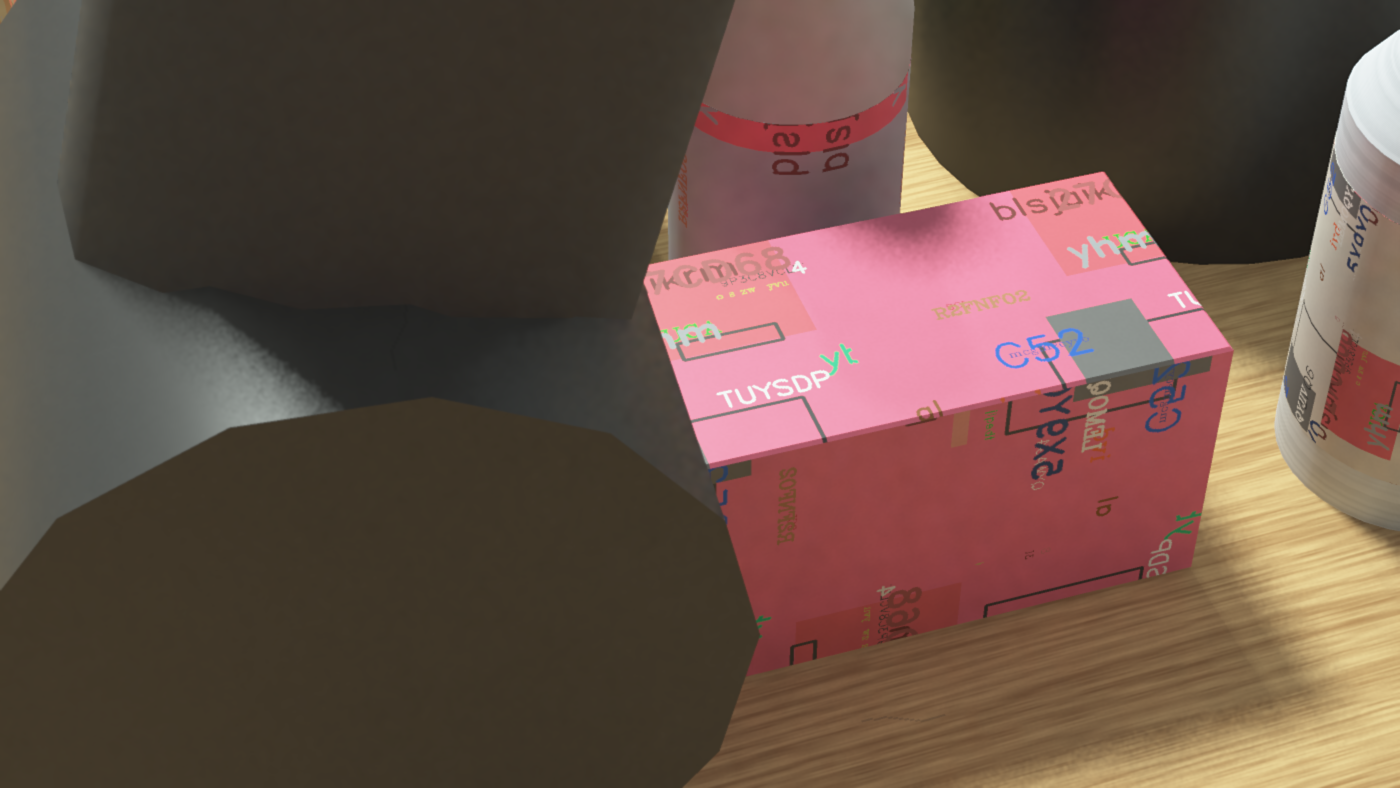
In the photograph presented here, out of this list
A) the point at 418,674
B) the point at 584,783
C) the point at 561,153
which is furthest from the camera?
the point at 584,783

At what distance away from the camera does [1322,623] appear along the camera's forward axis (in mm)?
581

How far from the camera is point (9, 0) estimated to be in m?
0.52

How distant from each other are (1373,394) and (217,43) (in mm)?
366

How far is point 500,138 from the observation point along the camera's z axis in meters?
0.29

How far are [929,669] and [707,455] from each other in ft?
0.29

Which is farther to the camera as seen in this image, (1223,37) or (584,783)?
(1223,37)

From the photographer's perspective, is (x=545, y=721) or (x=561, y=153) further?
(x=545, y=721)

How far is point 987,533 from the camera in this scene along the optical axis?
56.1 centimetres

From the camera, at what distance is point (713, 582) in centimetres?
32.7

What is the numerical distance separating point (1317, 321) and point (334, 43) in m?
0.36

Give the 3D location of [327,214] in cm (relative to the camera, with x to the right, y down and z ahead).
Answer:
(-4.5, -2.2, 29.6)

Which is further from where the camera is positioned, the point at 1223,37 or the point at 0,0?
the point at 1223,37

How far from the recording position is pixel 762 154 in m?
0.59

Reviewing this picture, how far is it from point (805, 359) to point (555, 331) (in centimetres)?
23.1

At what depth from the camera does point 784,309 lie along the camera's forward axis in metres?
0.56

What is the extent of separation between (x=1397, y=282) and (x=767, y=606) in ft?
0.53

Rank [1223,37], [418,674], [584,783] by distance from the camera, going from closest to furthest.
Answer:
1. [418,674]
2. [584,783]
3. [1223,37]

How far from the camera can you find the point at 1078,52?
0.64 m

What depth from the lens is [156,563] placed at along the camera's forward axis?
0.30 meters

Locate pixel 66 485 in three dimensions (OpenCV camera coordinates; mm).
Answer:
(-76, 11, 296)

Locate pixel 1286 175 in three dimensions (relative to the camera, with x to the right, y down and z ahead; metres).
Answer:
(0.157, -0.058, 0.659)

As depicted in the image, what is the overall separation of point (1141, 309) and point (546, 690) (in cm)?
25.9
